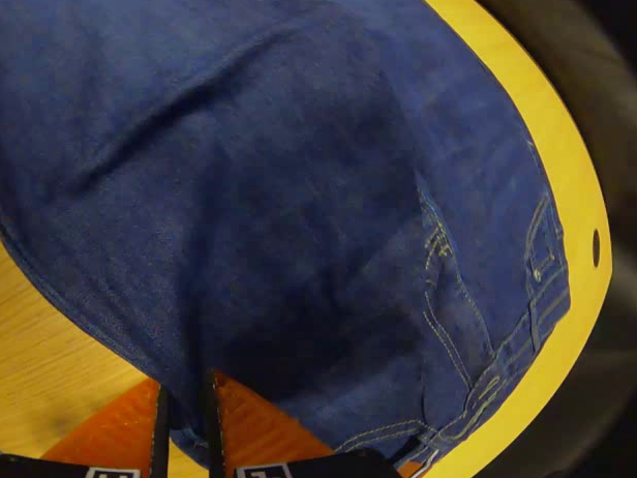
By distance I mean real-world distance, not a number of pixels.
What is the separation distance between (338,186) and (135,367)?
0.371 ft

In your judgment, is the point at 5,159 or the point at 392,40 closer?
the point at 5,159

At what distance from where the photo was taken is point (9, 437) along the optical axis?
73 mm

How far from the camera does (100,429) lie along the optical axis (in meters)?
0.067

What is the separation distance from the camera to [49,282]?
0.086m

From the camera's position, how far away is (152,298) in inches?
4.05

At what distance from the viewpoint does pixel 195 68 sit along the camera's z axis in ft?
0.355

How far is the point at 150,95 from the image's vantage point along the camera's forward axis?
101 millimetres

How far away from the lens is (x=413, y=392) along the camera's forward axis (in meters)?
0.154

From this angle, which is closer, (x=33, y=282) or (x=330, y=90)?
(x=33, y=282)

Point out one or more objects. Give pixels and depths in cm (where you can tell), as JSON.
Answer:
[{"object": "waistband", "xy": [538, 295]}, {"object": "jeans", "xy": [222, 150], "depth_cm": 11.5}]

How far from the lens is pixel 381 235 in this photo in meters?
0.145

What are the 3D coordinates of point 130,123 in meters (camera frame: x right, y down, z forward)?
(-0.064, -0.049, 0.098)

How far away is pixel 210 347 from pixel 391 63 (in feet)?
0.599

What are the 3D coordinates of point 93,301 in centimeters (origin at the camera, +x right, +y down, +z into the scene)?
(-7.7, 2.6, 9.3)

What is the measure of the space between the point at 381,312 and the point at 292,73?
0.122m
